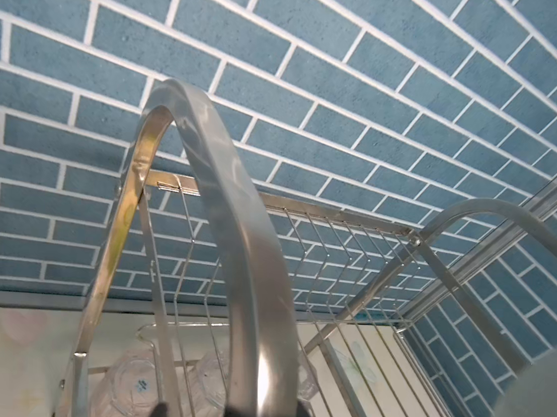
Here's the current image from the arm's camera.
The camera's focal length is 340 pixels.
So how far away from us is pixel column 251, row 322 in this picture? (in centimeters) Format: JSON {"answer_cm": 7.1}
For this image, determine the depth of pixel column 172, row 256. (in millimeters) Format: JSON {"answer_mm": 502}
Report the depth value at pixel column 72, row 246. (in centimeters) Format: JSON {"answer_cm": 42.2}
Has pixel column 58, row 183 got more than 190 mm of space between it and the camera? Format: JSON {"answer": true}
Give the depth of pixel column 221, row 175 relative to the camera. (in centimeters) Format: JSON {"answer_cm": 8.6}
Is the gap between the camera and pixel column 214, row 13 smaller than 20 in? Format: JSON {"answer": true}
